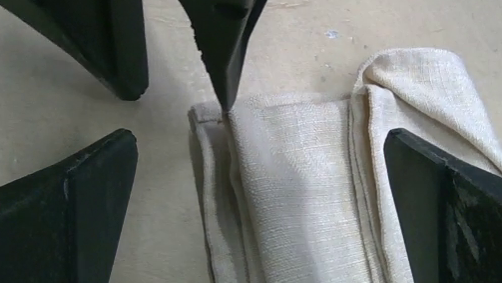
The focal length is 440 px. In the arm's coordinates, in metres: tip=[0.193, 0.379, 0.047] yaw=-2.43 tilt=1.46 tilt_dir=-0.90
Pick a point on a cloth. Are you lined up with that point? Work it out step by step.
Cloth: at (301, 225)
Going straight down, the gripper lands at: (228, 176)
Error right in the image ~ 0.029 m
Error up in the image ~ -0.020 m
Image right, in the arm's axes = (cos(yaw), sin(yaw)) = (cos(-2.43), sin(-2.43)) = (-0.757, -0.653)
Image up, in the arm's axes = (-sin(yaw), cos(yaw)) = (0.653, -0.757)
Move = error right * image right + error up * image up = 0.029 * (-0.757, -0.653) + (-0.020) * (0.653, -0.757) = (-0.035, -0.004) m
New position = tip + move = (0.193, 0.379) + (-0.035, -0.004) = (0.158, 0.375) m
Distance to move = sqrt((-0.035)**2 + (-0.004)**2) = 0.035 m
Lined up (within 0.02 m)? 0.035 >= 0.02, so no
